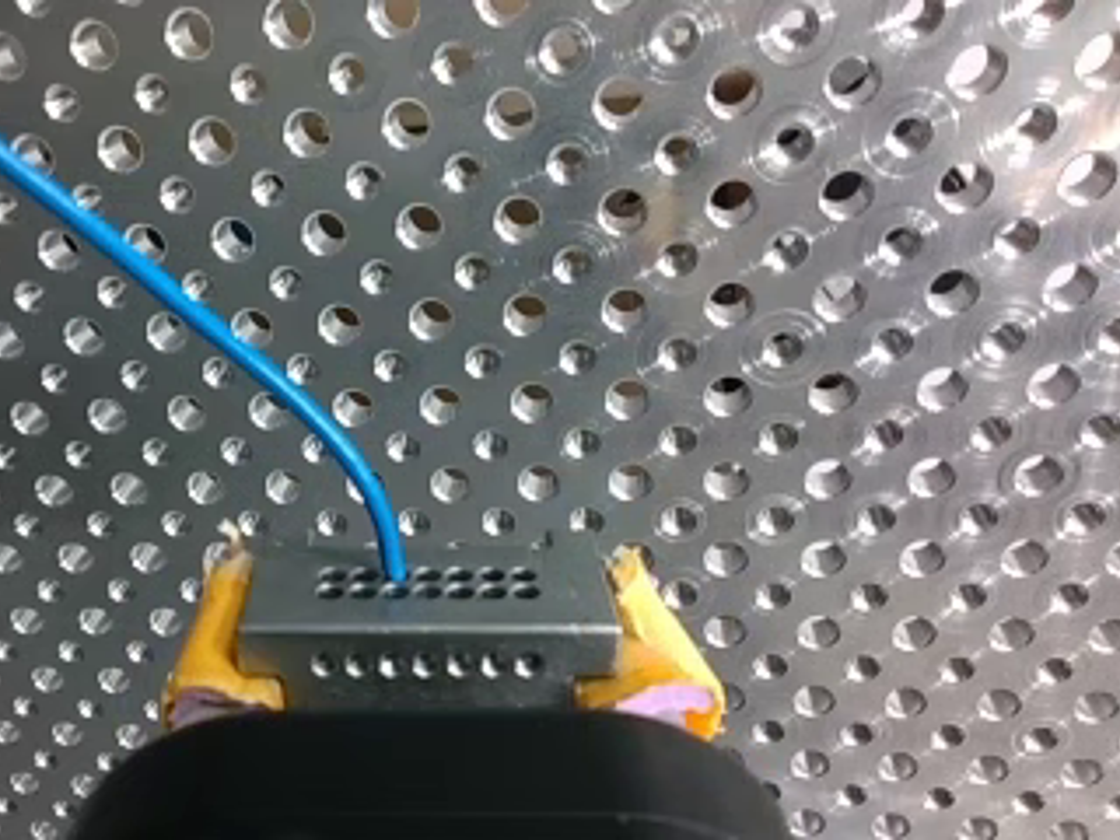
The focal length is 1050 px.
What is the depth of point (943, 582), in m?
0.229
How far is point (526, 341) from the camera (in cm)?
22.0
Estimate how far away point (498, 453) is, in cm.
23.5
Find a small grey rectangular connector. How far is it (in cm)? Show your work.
Location: (474, 638)
Endpoints: (243, 627), (617, 632)
Size in the image = √((617 - 243)² + (632 - 627)²) = 374 px
Real size ≈ 4.0 cm
Depth = focal length × real size / size in the image = 1050 × 4.0 / 374 = 11.2 cm
